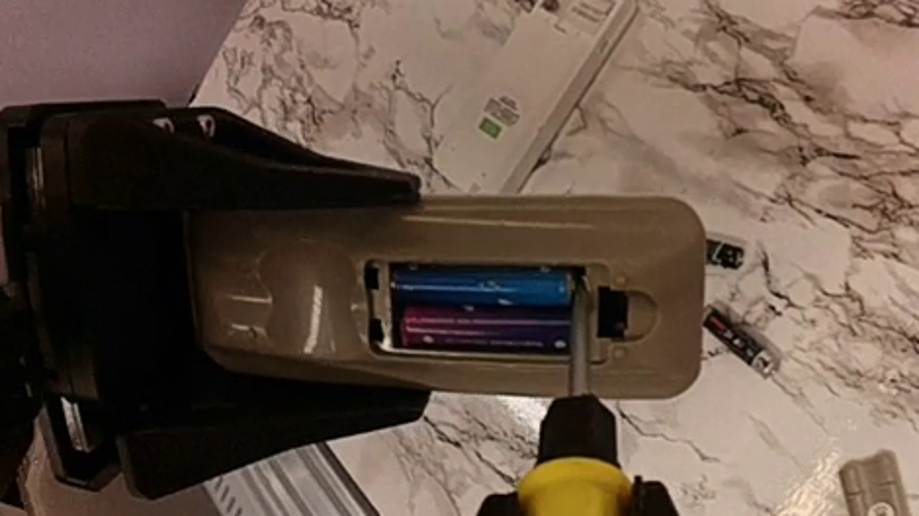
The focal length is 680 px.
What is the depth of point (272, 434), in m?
0.145
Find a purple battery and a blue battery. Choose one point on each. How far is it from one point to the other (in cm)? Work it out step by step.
Purple battery: at (431, 327), depth ≈ 14.9 cm
Blue battery: at (417, 284), depth ≈ 14.9 cm
Gap in the image plane ≈ 1.0 cm
Depth gap = 14.9 - 14.9 = 0.0 cm
Total distance = sqrt(gap in the image plane^2 + depth gap^2) = sqrt(1.0^2 + 0.0^2) = 1.0 cm
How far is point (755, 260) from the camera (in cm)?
29.0
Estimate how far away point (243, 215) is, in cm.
15.0
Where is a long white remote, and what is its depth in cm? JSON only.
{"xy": [509, 118], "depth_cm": 35.9}
